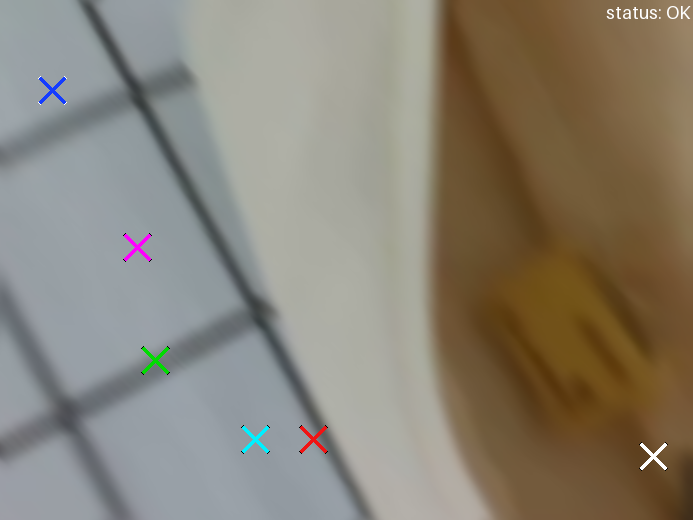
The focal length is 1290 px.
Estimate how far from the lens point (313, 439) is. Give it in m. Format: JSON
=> {"estimate_m": 0.273}
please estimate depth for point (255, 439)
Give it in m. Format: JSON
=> {"estimate_m": 0.265}
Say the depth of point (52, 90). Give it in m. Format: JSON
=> {"estimate_m": 0.274}
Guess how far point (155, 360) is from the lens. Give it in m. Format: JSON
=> {"estimate_m": 0.269}
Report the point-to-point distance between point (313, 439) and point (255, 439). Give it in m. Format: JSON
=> {"estimate_m": 0.014}
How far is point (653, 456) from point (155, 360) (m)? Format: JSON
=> {"estimate_m": 0.112}
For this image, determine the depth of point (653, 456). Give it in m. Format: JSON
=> {"estimate_m": 0.290}
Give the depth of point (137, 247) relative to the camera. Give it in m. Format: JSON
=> {"estimate_m": 0.266}
